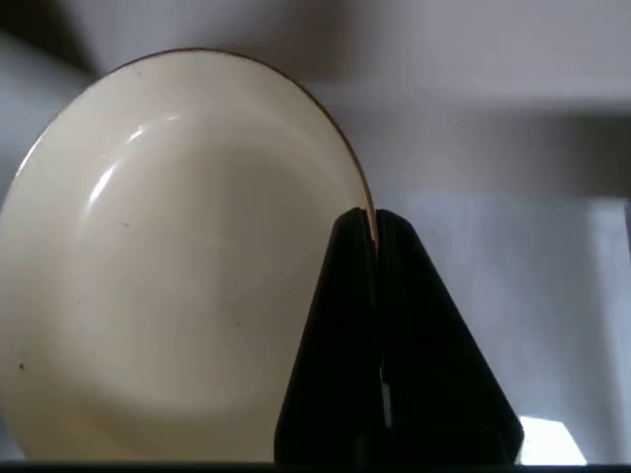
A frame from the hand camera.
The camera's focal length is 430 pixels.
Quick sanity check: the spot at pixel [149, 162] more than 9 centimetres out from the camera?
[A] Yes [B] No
A
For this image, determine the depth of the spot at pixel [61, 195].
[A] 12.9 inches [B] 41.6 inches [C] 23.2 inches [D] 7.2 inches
D
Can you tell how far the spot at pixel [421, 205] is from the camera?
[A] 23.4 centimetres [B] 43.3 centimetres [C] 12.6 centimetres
B
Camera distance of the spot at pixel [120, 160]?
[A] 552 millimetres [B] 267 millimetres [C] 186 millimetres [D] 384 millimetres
C
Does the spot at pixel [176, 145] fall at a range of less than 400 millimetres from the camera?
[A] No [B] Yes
B
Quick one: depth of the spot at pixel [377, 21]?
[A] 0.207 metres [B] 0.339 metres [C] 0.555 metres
A
